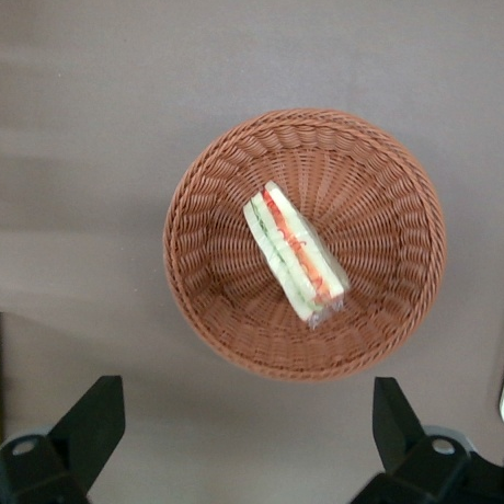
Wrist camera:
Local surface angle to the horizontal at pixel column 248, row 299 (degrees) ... 5°
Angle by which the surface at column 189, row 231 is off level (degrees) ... 60°
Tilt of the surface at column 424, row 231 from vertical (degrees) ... 23°
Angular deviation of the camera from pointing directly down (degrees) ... 15°
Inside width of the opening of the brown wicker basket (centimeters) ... 27.4 centimetres
